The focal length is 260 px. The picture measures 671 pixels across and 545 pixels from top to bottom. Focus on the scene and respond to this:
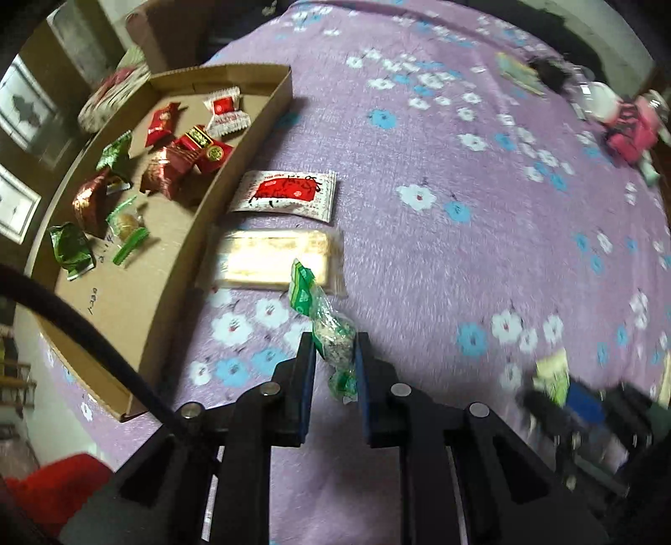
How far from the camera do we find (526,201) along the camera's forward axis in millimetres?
175

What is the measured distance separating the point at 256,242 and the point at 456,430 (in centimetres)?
14.9

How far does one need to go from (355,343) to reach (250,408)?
55mm

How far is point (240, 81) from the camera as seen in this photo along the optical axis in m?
0.21

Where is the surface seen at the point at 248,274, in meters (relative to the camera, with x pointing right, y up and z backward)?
(-0.053, 0.001, -0.156)

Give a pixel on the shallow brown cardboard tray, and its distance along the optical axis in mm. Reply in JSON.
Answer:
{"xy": [268, 122], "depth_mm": 183}

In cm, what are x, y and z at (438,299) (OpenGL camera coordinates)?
(6.7, -1.5, -15.6)

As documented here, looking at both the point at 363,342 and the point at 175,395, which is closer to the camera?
the point at 363,342

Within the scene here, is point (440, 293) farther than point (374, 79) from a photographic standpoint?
No

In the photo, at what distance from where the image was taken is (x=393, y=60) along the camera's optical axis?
23.3cm

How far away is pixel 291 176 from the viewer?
0.566 feet

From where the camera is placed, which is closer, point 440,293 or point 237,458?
point 237,458

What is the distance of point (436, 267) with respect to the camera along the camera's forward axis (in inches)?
6.37

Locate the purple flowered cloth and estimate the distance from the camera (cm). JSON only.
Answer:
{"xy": [419, 260], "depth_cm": 16.4}

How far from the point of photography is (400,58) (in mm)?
235

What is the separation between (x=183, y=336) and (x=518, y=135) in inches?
14.34

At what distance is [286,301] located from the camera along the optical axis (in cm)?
15.8

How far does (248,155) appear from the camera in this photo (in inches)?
6.94

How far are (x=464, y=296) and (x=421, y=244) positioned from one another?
0.05 m
